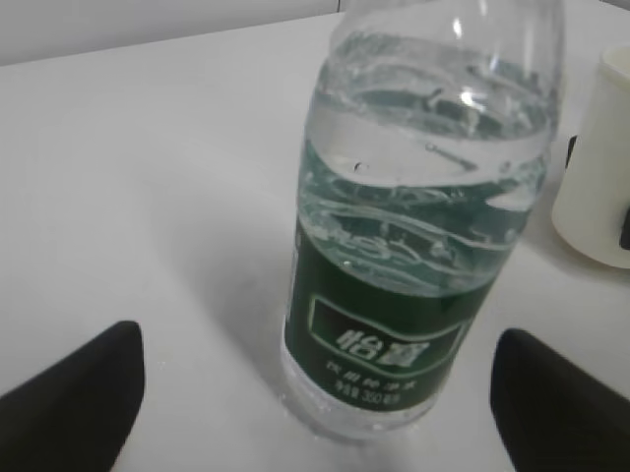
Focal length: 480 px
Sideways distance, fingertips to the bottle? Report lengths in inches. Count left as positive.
-0.4
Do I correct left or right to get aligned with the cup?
right
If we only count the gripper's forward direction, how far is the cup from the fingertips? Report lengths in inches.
3.7
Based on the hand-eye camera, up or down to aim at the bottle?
up
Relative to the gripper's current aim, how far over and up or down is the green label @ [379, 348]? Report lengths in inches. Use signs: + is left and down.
[-0.5, -0.1]
